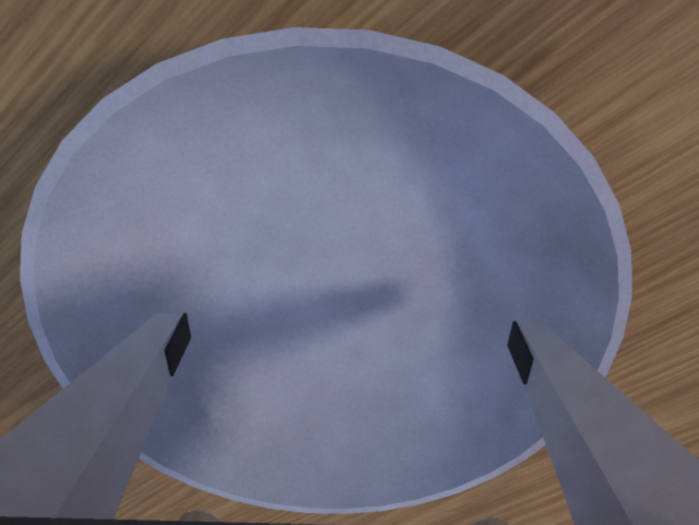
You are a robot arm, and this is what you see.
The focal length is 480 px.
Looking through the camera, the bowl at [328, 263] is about 14.8 cm away.
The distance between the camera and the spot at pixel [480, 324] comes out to 15.4 cm.
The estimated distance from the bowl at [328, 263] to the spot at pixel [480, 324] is 5.3 cm.
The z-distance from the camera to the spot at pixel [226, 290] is 15.3 cm.
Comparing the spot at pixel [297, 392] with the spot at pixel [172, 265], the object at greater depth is the spot at pixel [297, 392].
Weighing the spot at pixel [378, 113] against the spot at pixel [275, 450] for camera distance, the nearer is the spot at pixel [378, 113].
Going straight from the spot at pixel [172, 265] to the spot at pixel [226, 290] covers 1.9 cm.
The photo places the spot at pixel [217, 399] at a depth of 16.4 cm.
